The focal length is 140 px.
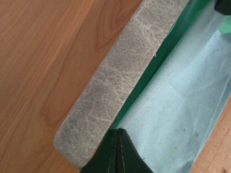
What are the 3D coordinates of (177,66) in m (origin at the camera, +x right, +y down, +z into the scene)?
(0.054, -0.018, 0.120)

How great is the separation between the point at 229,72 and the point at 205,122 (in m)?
0.046

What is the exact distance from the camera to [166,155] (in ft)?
0.366

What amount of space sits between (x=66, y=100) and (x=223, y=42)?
151mm

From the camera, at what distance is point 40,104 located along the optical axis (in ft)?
0.475

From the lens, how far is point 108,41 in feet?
0.488

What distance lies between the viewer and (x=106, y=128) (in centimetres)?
5.4

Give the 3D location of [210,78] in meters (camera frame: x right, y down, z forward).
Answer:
(0.081, -0.007, 0.117)

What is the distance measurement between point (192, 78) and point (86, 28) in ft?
0.388

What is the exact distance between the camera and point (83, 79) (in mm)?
144

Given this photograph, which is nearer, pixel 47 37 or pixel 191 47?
pixel 191 47

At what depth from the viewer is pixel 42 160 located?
13.4 cm

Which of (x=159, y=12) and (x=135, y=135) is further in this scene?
(x=135, y=135)

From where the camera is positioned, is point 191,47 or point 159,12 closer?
point 159,12

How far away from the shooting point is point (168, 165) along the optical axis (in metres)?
0.111

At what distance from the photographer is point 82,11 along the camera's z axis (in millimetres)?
160

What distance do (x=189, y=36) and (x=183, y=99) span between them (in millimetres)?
54
